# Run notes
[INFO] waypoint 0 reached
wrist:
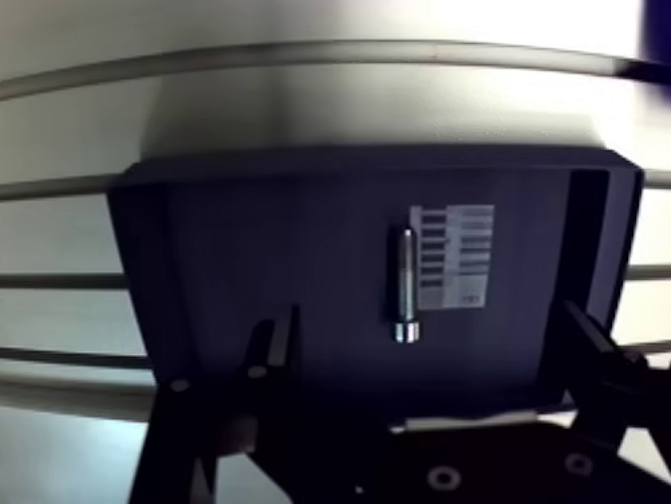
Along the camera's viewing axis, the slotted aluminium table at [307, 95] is 19.6 cm out.
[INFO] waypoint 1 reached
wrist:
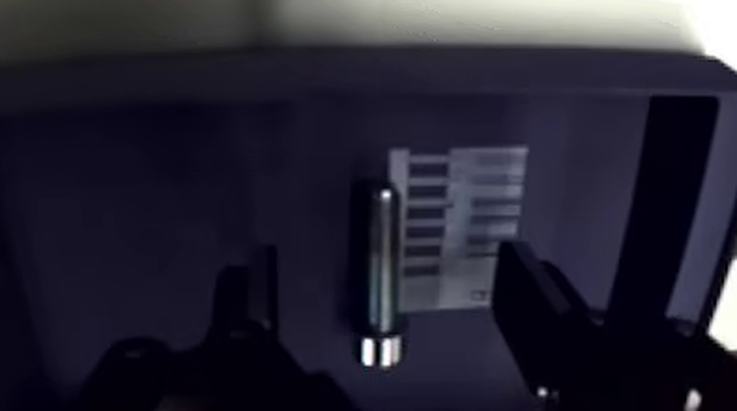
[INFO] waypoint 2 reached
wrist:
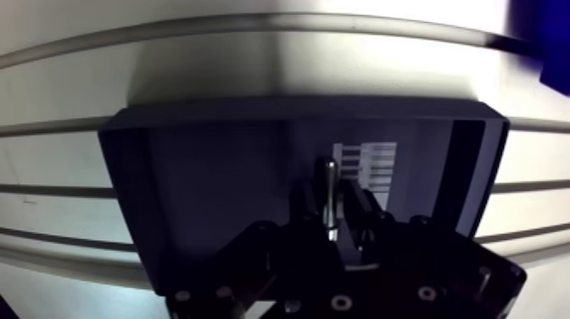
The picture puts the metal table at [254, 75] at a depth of 16.0 cm.
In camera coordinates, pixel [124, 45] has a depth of 15.2 cm.
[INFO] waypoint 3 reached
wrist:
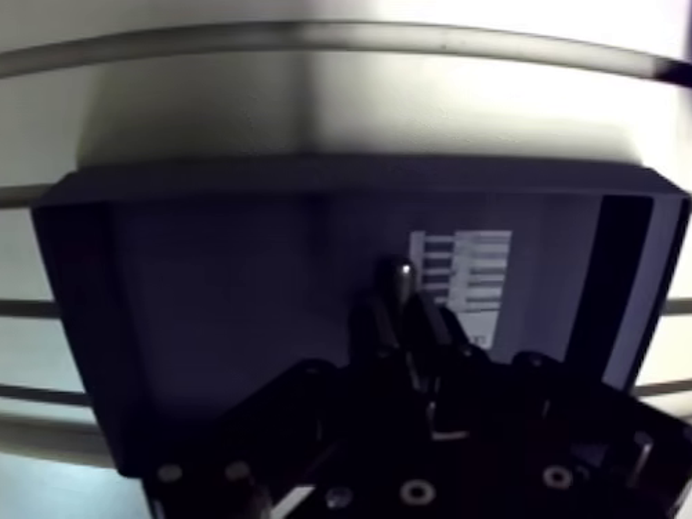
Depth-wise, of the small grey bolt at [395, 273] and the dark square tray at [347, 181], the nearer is the dark square tray.
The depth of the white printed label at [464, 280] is 18.5 cm.
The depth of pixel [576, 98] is 16.2 cm.
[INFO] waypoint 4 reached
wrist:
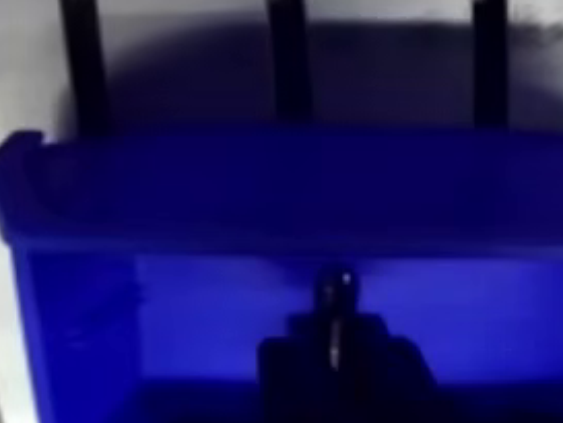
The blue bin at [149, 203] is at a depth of 14.4 cm.
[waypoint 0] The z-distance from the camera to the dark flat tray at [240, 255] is 22.1 cm.
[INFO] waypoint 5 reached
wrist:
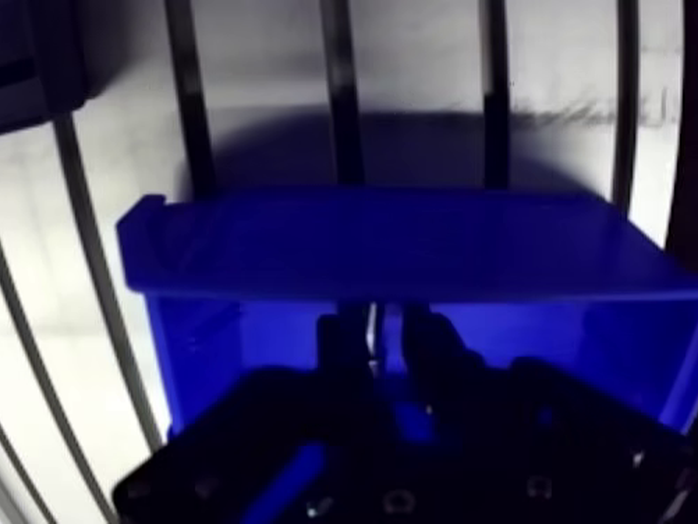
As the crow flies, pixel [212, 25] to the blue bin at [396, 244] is 9.2 cm.
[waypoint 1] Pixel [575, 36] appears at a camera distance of 17.5 cm.
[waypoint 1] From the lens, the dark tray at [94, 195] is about 17.5 cm away.
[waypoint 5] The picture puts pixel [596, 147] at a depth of 17.2 cm.
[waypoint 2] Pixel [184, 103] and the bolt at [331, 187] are 9.0 cm apart.
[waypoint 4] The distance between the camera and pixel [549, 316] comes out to 21.7 cm.
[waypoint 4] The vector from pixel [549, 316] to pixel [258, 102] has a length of 10.2 cm.
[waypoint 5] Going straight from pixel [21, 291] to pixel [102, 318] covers 4.0 cm.
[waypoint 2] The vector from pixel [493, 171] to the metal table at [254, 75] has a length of 14.0 cm.
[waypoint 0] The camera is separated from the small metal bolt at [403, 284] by 21.6 cm.
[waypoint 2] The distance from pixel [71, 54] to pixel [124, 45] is 3.6 cm.
